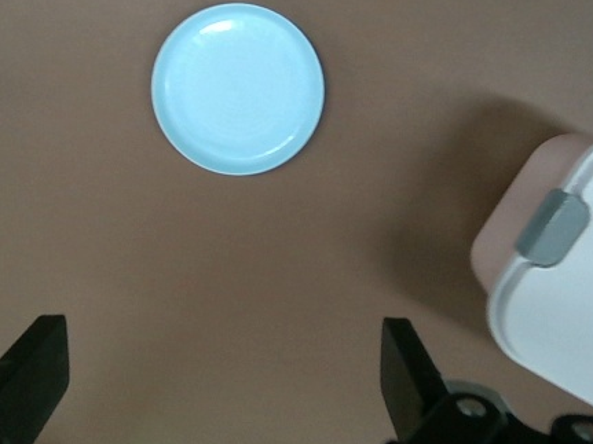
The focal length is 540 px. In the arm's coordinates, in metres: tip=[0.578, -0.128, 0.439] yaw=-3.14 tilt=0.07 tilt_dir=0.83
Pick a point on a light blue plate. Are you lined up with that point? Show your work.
Light blue plate: at (235, 74)
Going straight down, the gripper lands at: (268, 145)
Offset right in the image ≈ -0.035 m
Offset up in the image ≈ 0.079 m
Image right, in the arm's axes = (cos(yaw), sin(yaw)) = (cos(-3.14), sin(-3.14)) = (-1.000, -0.002)
Image up, in the arm's axes = (-sin(yaw), cos(yaw)) = (0.002, -1.000)
Move = offset right * image right + offset up * image up = -0.035 * (-1.000, -0.002) + 0.079 * (0.002, -1.000) = (0.035, -0.079) m
New position = tip + move = (0.578, -0.128) + (0.035, -0.079) = (0.613, -0.207) m
Distance to move = sqrt(0.035^2 + (-0.079)^2) = 0.086 m
Lined up (within 0.02 m)? 0.086 >= 0.02, so no
